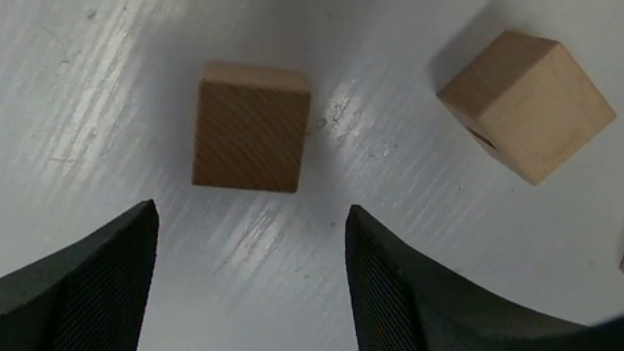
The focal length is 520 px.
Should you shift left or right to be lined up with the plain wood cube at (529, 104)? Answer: Right
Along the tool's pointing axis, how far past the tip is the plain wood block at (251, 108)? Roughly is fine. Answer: 14 mm
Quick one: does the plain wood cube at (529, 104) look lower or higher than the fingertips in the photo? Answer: Higher
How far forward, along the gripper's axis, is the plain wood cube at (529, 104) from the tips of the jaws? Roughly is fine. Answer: 18 mm
